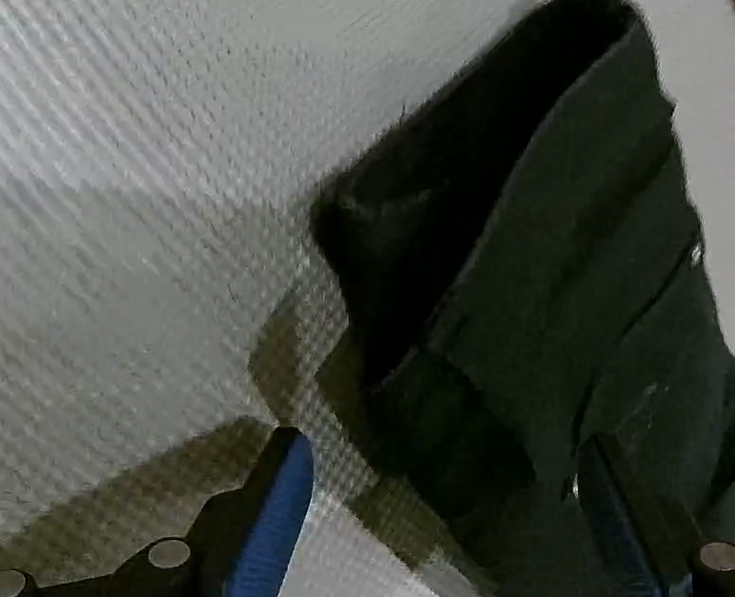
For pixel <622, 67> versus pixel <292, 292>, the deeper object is pixel <622, 67>.
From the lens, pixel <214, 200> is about 0.132 m away.
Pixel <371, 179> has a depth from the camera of 0.149 m.
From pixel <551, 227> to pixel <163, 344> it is 0.109 m.
